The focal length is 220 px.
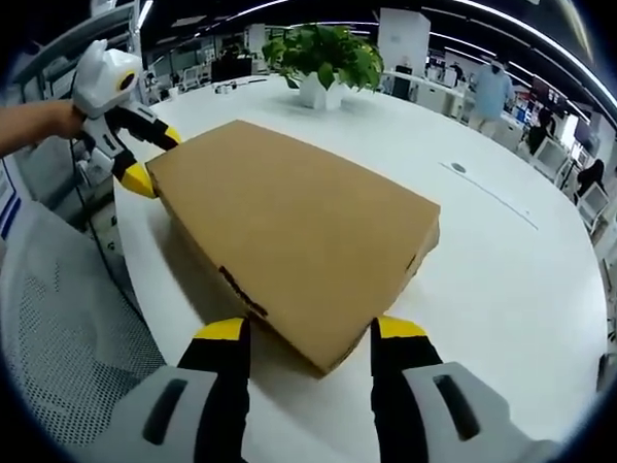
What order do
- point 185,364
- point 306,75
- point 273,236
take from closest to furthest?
point 185,364 → point 273,236 → point 306,75

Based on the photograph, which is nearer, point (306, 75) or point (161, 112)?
point (306, 75)

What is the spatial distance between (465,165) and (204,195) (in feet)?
1.79

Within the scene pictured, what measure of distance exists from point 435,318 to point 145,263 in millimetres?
340

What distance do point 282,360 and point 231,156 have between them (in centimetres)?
19.6

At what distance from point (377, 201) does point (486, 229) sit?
269 millimetres

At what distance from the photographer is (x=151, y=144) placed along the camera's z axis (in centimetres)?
47.8

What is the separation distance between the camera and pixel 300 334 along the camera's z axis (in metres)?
0.09

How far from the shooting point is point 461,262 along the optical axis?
22.8 centimetres

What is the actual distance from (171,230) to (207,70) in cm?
570.3

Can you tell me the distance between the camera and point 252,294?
0.11 metres

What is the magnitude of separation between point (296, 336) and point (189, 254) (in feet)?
0.65

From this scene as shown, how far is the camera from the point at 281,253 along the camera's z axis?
124 millimetres

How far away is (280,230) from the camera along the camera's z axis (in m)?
0.14

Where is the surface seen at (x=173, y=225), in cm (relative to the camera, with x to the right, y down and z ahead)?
(-18.9, -0.7, 26.3)

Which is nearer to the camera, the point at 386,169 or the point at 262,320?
the point at 262,320

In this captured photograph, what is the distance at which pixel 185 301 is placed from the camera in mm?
192

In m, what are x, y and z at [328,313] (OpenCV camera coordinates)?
(0.009, 0.040, 0.099)

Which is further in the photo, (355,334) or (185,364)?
(355,334)

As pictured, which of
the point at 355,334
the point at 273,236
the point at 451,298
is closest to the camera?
the point at 355,334

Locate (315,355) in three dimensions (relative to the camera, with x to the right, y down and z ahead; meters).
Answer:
(0.003, 0.055, 0.085)

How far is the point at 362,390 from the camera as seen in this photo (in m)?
0.14

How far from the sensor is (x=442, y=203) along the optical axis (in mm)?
306
